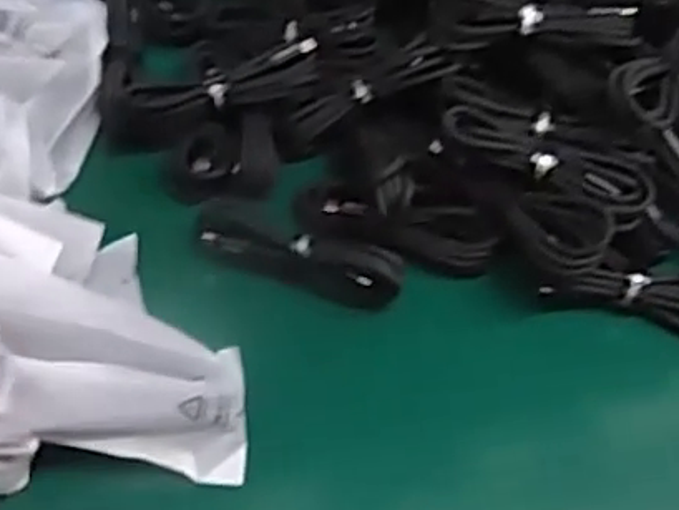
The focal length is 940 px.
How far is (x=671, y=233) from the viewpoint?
517 millimetres

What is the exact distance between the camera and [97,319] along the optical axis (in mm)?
413

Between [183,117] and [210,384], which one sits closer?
[210,384]

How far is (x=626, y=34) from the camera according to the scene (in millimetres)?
528

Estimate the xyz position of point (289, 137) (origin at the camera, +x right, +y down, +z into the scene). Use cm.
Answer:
(-2.8, -6.7, 54.1)

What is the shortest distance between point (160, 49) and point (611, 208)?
0.999 ft

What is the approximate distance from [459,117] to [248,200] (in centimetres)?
12.3

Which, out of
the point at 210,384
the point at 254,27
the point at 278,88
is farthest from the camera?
the point at 254,27

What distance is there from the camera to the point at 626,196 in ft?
1.59

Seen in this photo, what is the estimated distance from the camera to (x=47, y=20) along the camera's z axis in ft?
1.80

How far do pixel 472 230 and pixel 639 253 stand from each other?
0.291 ft

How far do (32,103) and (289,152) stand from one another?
0.14 meters

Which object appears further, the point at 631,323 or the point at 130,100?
the point at 130,100

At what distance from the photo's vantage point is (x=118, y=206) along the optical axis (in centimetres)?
52.1

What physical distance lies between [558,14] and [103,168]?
271mm

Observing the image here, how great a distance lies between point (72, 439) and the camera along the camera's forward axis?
0.40 m

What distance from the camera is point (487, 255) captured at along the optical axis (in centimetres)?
50.2

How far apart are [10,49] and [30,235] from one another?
0.15 m

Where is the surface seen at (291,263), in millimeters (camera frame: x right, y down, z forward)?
(-25, 4, 492)

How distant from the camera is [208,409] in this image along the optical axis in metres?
0.42

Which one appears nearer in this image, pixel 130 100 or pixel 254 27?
pixel 130 100

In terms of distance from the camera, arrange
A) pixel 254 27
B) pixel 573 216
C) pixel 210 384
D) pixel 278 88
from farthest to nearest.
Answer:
1. pixel 254 27
2. pixel 278 88
3. pixel 573 216
4. pixel 210 384

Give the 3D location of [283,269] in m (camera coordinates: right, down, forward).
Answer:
(-0.030, 0.008, 0.495)
